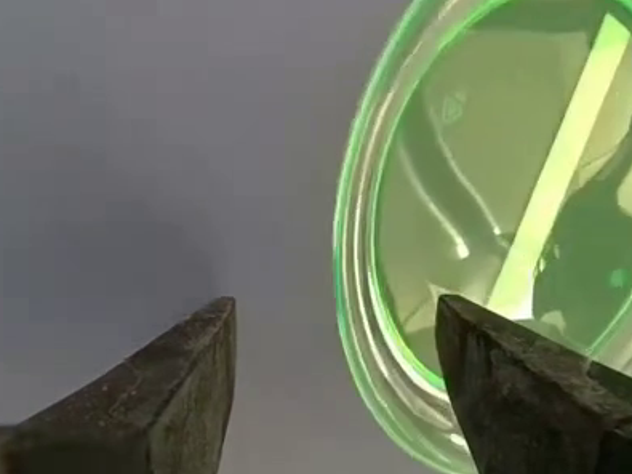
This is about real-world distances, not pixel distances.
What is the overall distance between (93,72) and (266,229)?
0.149 feet

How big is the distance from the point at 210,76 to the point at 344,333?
6.8 cm

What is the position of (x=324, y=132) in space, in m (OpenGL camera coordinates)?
(0.002, 0.022, -0.111)

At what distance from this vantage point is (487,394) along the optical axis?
0.09 metres

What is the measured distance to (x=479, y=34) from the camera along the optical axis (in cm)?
12.1

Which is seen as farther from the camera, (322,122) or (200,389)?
(322,122)

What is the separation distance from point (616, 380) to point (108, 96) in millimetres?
91

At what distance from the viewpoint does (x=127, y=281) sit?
0.10 metres

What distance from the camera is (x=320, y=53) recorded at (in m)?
0.11

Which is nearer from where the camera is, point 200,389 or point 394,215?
point 200,389

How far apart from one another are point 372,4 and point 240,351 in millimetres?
80

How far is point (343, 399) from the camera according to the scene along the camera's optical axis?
0.441 feet

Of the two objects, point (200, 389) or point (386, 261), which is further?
point (386, 261)

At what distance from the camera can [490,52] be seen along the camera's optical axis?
0.12 metres

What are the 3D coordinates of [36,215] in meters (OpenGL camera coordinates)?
(-0.050, 0.004, -0.089)

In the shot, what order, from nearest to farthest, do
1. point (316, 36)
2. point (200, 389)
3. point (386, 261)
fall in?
point (200, 389)
point (316, 36)
point (386, 261)

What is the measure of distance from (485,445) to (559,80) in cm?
9.8

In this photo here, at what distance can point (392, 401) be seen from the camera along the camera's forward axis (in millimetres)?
140

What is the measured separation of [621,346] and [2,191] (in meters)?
0.19

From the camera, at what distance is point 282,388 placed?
125 mm

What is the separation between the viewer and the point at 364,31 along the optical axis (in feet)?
0.36

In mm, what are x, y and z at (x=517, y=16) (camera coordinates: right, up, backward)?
(48, 53, -125)

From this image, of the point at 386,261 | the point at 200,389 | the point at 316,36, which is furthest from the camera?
the point at 386,261
